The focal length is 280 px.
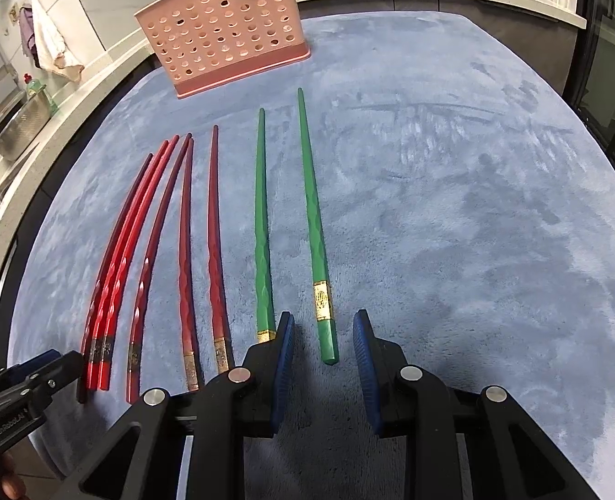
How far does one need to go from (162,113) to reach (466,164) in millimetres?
358

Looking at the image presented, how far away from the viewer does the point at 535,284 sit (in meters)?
0.112

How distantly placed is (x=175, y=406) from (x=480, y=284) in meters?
0.140

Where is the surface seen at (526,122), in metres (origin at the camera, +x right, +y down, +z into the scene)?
(0.183, -0.109, 0.168)

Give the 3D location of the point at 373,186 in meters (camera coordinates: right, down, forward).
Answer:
(0.040, -0.039, 0.167)

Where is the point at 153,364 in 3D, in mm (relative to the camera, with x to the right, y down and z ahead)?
(-93, 68, 142)

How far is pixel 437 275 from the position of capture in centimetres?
13.0

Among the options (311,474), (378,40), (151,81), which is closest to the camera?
(311,474)

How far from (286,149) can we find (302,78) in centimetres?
12.1

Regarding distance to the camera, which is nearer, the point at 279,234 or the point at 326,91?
the point at 279,234

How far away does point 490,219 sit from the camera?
137mm

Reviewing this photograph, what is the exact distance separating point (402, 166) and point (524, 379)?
143mm

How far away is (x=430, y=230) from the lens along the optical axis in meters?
0.143

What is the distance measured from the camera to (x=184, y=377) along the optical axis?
0.135 m

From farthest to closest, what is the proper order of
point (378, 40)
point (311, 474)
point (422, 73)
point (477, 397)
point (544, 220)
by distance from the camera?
1. point (378, 40)
2. point (422, 73)
3. point (544, 220)
4. point (311, 474)
5. point (477, 397)

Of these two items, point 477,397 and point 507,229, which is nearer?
point 477,397

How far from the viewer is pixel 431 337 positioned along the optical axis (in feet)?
0.384

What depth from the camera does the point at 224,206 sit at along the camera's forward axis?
0.618 feet

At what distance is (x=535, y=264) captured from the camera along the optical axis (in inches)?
4.61

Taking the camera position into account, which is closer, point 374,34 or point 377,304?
point 377,304

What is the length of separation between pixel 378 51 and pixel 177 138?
9.69 inches

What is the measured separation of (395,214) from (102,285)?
0.223 metres

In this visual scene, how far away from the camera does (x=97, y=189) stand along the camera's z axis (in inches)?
10.32
